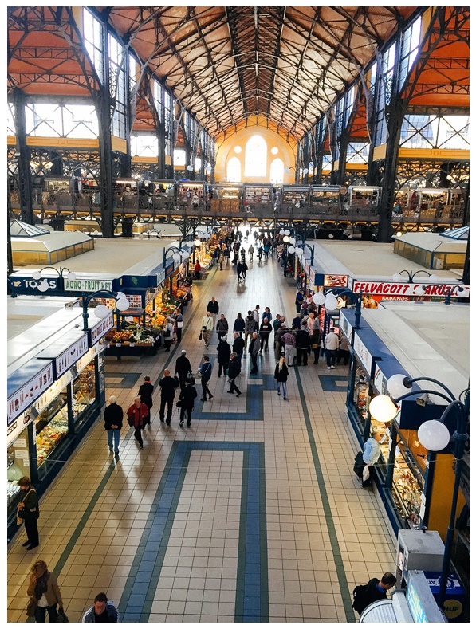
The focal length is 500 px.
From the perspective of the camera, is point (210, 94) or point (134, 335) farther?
point (210, 94)

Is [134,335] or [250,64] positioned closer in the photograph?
[134,335]

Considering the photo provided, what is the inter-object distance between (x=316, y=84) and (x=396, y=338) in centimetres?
3802

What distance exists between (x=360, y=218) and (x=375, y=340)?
19.9 metres

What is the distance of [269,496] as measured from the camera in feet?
26.7

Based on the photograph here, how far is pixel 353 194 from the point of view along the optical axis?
95.4ft

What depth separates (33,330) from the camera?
354 inches

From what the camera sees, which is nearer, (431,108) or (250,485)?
(250,485)

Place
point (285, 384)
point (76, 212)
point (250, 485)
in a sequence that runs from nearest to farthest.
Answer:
1. point (250, 485)
2. point (285, 384)
3. point (76, 212)

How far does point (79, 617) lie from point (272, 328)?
38.3ft

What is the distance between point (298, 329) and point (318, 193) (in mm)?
18749

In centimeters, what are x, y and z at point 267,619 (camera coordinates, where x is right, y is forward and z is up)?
(34, 576, -352)

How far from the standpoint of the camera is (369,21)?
26650mm

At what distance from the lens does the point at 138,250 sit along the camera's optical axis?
20.6 metres

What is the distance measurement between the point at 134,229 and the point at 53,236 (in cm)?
1498

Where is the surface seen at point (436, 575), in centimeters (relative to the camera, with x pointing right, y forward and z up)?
(199, 500, -263)

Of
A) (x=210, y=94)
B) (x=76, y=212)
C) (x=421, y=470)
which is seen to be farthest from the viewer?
(x=210, y=94)

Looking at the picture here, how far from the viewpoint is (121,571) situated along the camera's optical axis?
6.46 metres

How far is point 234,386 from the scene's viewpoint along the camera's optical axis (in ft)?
39.9

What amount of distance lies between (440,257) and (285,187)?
642 inches

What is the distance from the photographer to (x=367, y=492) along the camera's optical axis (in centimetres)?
833

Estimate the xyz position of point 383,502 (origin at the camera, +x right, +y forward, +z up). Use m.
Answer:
(2.28, 7.79, -2.94)

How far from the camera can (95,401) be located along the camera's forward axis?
10.8 metres
